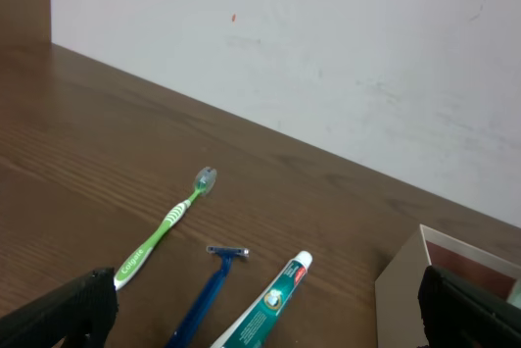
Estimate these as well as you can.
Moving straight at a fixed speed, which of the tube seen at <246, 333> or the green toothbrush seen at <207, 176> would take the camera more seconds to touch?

the green toothbrush

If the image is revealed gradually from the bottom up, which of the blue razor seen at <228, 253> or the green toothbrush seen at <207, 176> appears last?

the green toothbrush

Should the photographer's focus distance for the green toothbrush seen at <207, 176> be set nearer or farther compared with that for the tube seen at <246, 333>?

farther

